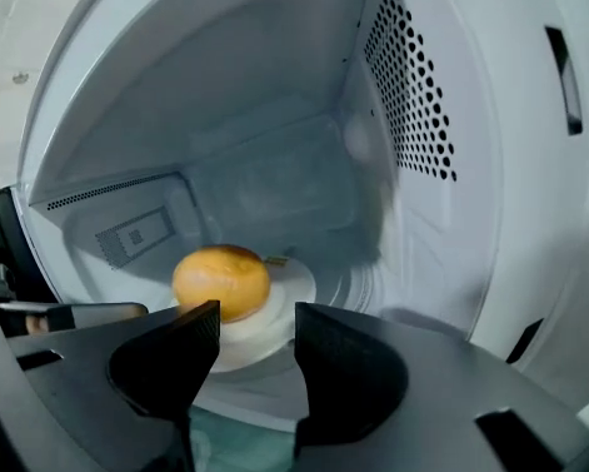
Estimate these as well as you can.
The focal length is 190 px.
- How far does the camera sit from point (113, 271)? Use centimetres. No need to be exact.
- 19cm.
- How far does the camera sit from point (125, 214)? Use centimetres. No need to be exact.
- 21cm.
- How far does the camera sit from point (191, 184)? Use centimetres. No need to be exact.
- 32cm.
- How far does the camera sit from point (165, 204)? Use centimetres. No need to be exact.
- 29cm.
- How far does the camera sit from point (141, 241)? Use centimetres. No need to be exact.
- 24cm.
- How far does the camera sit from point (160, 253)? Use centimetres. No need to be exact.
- 27cm.
